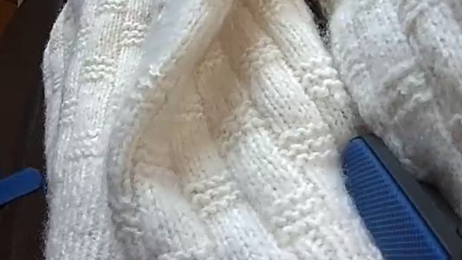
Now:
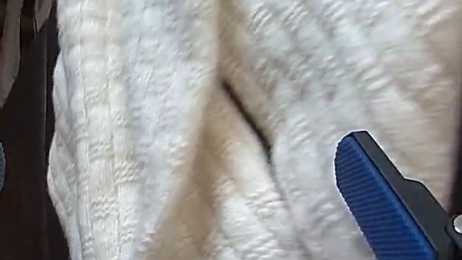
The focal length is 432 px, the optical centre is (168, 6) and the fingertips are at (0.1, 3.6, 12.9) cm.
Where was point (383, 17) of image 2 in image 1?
out of view
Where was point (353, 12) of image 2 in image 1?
out of view
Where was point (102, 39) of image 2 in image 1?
out of view
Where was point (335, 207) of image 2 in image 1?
[423, 82]
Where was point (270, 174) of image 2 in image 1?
[325, 46]
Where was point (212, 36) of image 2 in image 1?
out of view
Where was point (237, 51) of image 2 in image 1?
out of view
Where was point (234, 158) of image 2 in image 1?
[281, 18]
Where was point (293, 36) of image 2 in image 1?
out of view
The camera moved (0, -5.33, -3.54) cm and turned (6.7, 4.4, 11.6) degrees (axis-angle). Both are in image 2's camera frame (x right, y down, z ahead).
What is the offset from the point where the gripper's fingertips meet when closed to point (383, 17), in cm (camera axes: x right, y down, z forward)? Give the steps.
Match in image 1: out of view, so can't triangulate
Depth ~ 13.4 cm
Right of the camera ~ 7.3 cm
Down from the camera ~ 0.4 cm
Offset = (right, down, depth) - fingertips = (7.3, 0.4, 13.4) - (0.1, 3.6, 12.9) = (7.2, -3.2, 0.5) cm
Between the fingers? no
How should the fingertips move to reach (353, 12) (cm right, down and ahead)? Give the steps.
Match in image 1: out of view, so can't triangulate
Depth ~ 15.0 cm
Right of the camera ~ 6.9 cm
Down from the camera ~ 0.2 cm
Offset = (right, down, depth) - fingertips = (6.9, 0.2, 15.0) - (0.1, 3.6, 12.9) = (6.8, -3.4, 2.1) cm
Between the fingers? no
